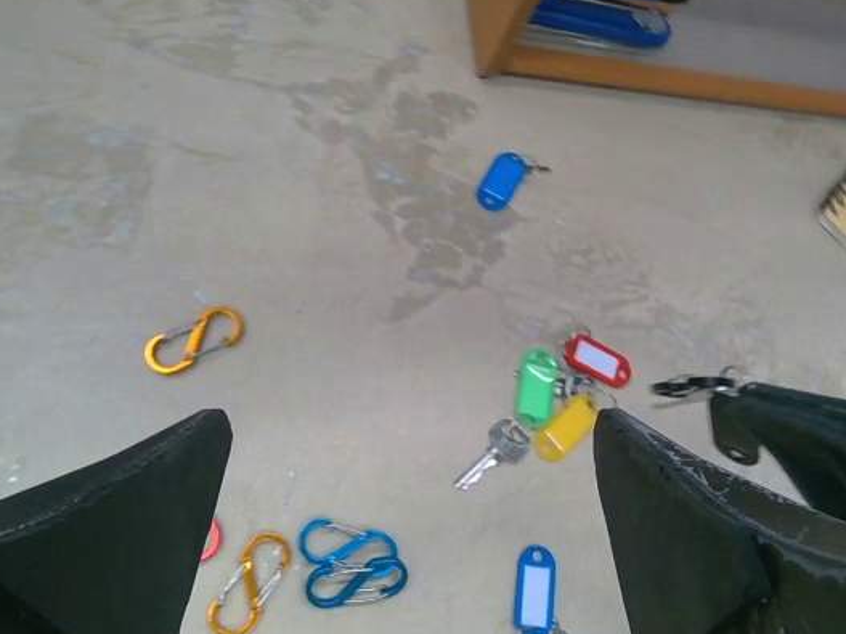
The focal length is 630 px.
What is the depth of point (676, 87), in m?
0.474
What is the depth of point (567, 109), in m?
0.460
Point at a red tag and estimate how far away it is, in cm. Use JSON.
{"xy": [585, 353], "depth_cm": 39.5}
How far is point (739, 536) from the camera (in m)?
0.077
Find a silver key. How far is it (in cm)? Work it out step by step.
Pixel: (506, 440)
Edges: (461, 488), (521, 428)
Size in pixels = √((521 - 461)² + (488 - 428)²) = 85 px
Actual size ≈ 5.0 cm
Distance = focal length × actual size / size in pixels = 630 × 5.0 / 85 = 37.1 cm
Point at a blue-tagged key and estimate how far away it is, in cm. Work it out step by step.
Pixel: (535, 581)
Edges: (515, 591), (553, 594)
Size in pixels = √((553 - 515)² + (594 - 591)²) = 38 px
Actual size ≈ 2.2 cm
Distance = focal length × actual size / size in pixels = 630 × 2.2 / 38 = 36.5 cm
